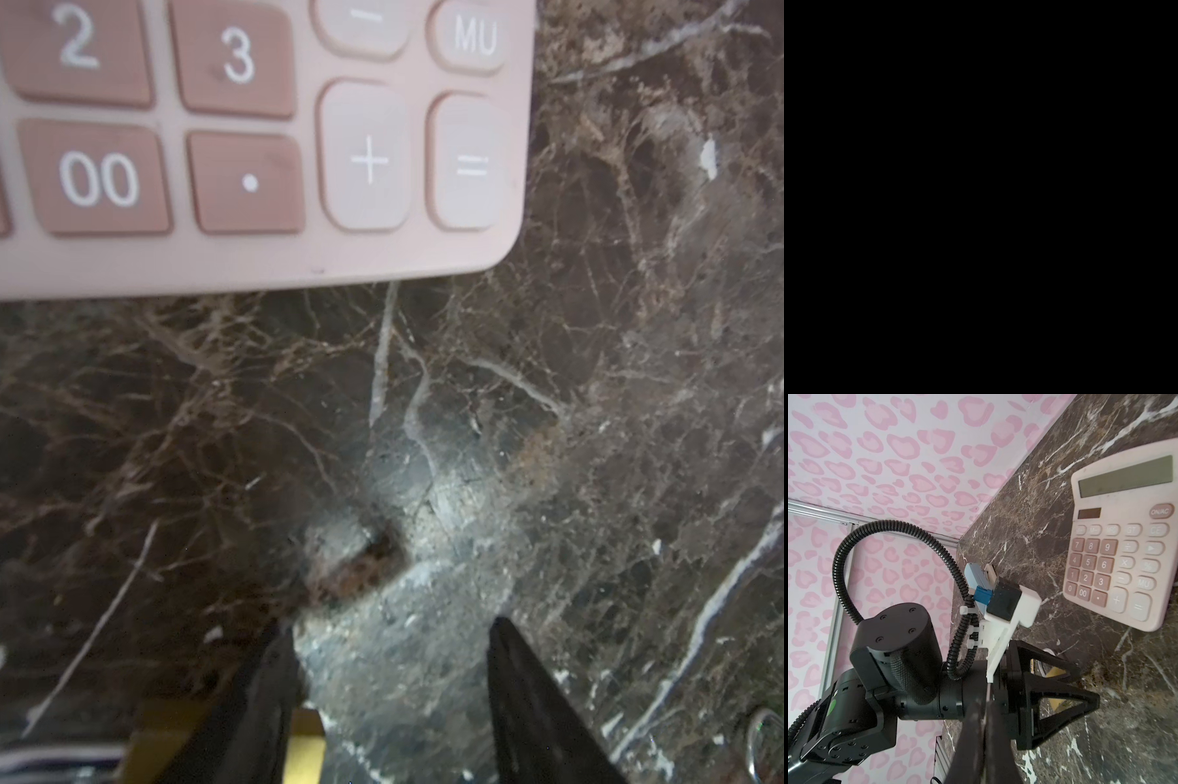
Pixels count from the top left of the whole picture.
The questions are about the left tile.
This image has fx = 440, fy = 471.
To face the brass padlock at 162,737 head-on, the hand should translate 43 mm left and 8 mm down.
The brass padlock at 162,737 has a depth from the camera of 86 mm.
